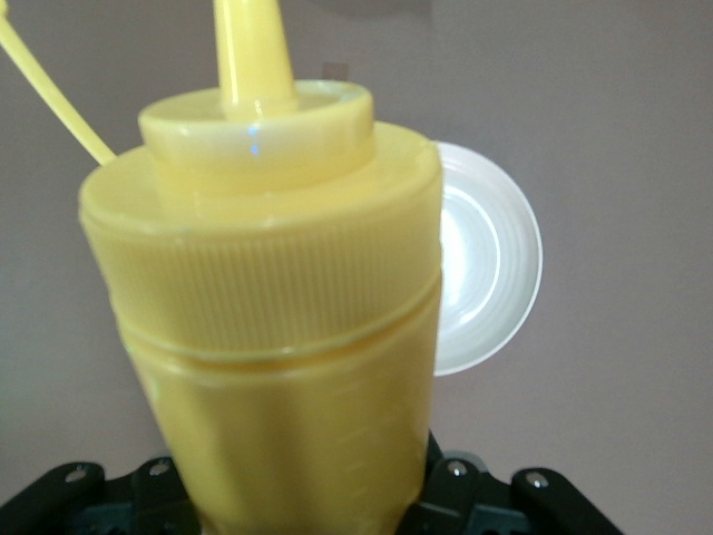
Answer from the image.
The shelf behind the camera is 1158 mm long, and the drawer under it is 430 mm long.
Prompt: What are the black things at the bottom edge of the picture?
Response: The gripper's fingers

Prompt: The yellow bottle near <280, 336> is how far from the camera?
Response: approximately 53 mm

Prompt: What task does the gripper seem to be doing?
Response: It seems to be picking up or holding a squeeze bottle.

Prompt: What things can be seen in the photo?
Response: There is a yellow squeeze bottle, a round white dish or lid, a grey surface, and black gripper fingers.

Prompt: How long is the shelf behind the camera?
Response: The shelf behind the camera is 1158 mm long.

